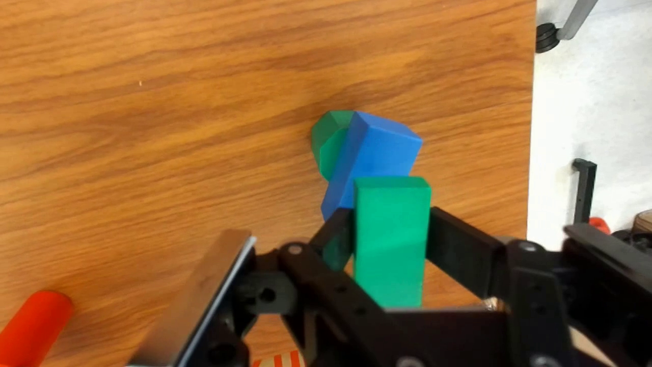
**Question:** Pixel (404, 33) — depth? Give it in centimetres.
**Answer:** Its depth is about 22.2 cm.

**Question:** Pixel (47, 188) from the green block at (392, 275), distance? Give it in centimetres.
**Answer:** approx 21.6 cm

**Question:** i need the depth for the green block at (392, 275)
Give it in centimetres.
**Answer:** About 15.4 cm from the camera.

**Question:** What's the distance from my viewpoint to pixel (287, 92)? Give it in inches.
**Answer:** It's about 8.9 in away.

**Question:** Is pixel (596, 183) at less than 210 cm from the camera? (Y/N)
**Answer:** Y

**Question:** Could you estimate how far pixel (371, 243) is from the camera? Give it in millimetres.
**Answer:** 151 mm from the camera.

